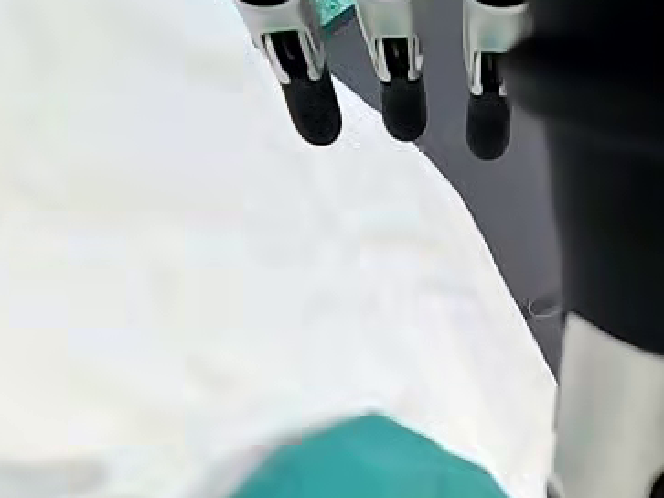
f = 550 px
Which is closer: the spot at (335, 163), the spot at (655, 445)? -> spot at (655, 445)
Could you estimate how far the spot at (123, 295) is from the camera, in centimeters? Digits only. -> 25
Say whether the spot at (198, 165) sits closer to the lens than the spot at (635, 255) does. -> No.
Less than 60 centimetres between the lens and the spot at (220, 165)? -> Yes.
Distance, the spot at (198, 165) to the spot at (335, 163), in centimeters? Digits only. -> 18
